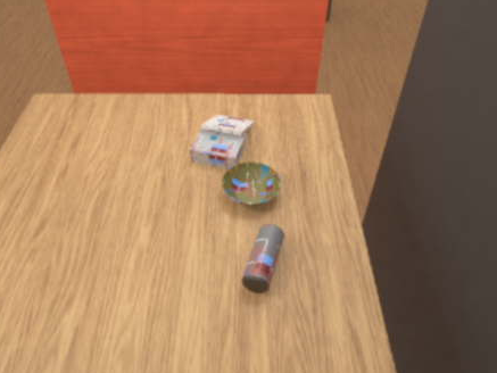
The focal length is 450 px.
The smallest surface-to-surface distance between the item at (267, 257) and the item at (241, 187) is 0.063 m.
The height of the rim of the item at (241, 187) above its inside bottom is 0.036 m.
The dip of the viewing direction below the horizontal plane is 45 deg.
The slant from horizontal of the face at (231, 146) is 0 deg.
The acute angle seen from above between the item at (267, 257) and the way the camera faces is 16 deg.
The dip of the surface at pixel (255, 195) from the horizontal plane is 0 deg.
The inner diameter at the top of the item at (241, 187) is 0.130 m.
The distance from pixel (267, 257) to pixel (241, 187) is 0.244 m.
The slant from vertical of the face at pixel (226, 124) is 67 deg.
